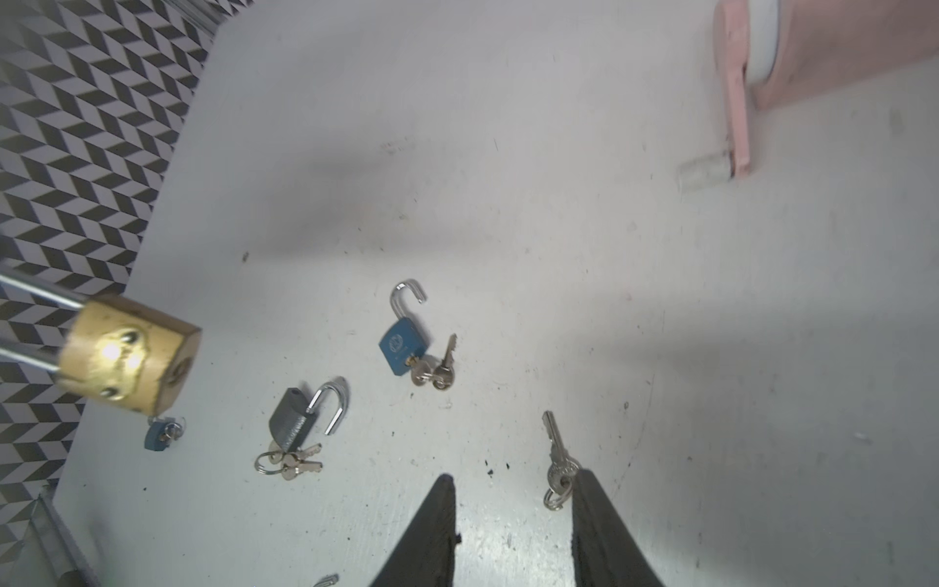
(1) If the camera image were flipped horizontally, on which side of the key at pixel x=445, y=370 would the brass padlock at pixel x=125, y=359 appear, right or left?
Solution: Right.
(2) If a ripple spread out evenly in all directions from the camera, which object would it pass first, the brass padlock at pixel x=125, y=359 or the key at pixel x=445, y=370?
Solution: The brass padlock.
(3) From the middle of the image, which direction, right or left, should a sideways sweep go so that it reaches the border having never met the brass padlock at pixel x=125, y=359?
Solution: Right.
